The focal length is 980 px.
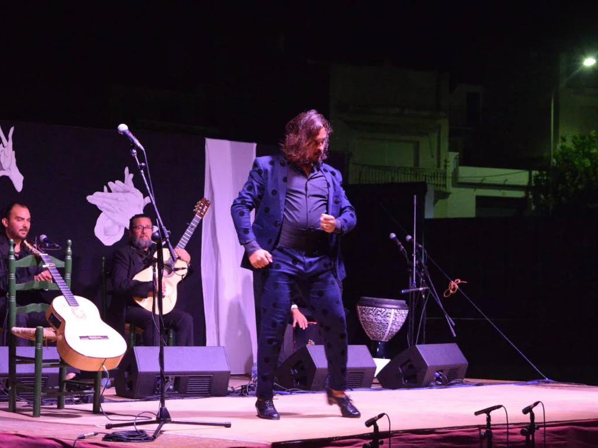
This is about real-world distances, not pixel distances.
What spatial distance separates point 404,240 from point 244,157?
1809mm

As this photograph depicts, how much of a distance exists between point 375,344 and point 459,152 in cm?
2569

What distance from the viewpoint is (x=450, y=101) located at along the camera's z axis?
113ft

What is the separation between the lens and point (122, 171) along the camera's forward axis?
844 centimetres

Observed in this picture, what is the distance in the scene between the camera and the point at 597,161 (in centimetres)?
2976

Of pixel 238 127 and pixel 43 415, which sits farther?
pixel 238 127

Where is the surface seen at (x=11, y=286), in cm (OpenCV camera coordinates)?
(-164, 36, 562)

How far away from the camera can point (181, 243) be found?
7.63 m

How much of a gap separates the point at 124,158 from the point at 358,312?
95.7 inches

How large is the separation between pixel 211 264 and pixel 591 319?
416 centimetres

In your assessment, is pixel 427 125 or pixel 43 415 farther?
pixel 427 125

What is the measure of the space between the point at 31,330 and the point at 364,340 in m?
4.93

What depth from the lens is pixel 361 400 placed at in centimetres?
612

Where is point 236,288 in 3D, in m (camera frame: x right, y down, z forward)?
(-0.57, 0.60, 8.99)

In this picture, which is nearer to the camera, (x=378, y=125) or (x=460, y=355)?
(x=460, y=355)

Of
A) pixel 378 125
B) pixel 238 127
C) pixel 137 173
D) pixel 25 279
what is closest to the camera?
pixel 25 279

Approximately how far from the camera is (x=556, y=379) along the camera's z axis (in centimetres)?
1062

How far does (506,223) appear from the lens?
1078 cm

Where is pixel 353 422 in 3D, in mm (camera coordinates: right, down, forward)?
(257, 935, 4589)

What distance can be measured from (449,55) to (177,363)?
25.1 meters

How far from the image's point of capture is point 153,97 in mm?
25458

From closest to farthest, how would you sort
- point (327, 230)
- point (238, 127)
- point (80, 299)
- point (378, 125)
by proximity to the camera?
point (327, 230), point (80, 299), point (238, 127), point (378, 125)

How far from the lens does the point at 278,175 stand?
484cm
